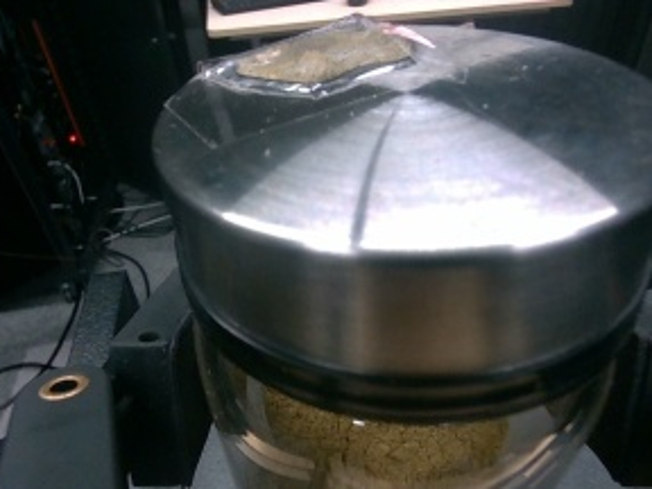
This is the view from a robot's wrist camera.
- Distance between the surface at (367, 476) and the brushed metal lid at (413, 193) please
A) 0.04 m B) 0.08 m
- A) 0.04 m
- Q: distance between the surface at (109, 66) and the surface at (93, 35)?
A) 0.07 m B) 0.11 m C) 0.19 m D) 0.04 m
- B) 0.11 m
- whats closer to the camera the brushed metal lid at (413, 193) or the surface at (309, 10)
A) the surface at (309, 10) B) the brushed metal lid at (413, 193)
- B) the brushed metal lid at (413, 193)
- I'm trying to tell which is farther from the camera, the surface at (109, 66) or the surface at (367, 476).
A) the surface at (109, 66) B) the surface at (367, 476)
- A) the surface at (109, 66)
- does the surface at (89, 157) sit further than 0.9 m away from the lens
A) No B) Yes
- B) Yes
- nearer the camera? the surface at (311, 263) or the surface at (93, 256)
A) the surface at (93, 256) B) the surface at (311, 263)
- B) the surface at (311, 263)
